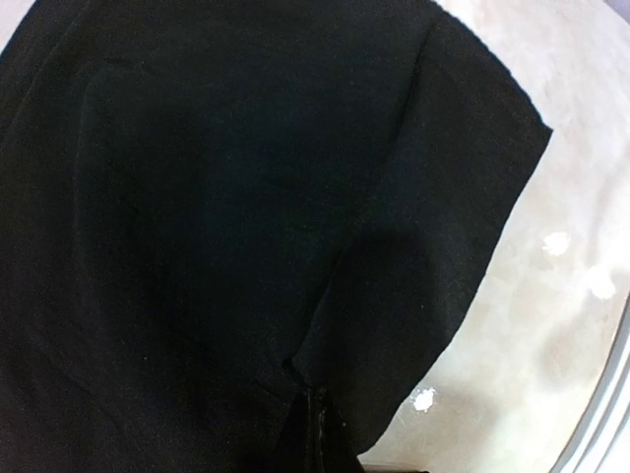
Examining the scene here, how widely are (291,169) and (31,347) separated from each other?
0.19 m

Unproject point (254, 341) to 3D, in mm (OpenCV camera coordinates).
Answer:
(-28, 52, 152)

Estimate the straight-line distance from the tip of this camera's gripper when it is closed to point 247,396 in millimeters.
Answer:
68

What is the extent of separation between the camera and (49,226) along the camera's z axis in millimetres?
159

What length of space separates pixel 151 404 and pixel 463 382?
16.2 centimetres

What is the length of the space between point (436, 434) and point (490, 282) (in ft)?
0.28

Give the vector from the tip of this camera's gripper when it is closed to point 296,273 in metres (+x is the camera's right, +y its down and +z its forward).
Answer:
(-0.008, -0.033, 0.066)

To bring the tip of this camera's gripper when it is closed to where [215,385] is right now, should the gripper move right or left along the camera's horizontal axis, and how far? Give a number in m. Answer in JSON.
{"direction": "left", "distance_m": 0.048}

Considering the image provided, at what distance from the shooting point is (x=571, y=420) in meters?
0.15

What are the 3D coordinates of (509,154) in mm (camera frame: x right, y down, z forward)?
(116, -46, 171)

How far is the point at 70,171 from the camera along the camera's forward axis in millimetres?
165

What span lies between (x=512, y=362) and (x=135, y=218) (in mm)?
221

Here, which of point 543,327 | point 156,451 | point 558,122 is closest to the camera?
point 156,451

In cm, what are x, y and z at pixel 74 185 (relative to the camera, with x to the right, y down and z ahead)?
(-14.2, -2.7, 16.4)

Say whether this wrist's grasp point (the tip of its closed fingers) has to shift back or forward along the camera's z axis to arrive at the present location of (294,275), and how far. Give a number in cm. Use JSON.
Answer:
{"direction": "forward", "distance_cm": 6.6}

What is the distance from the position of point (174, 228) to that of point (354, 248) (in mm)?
91

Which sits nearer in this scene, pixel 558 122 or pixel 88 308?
pixel 88 308

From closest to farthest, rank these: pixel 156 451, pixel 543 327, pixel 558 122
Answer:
pixel 156 451 < pixel 543 327 < pixel 558 122

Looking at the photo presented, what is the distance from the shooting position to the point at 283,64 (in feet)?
0.59

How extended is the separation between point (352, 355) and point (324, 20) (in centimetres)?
19.6

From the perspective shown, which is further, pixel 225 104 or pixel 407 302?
pixel 225 104

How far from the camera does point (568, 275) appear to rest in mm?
163

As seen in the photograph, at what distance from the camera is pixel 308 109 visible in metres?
0.17

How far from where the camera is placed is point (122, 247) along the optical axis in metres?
0.16

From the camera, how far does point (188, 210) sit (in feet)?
0.54

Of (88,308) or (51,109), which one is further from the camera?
(51,109)

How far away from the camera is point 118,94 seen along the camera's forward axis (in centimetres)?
17.5
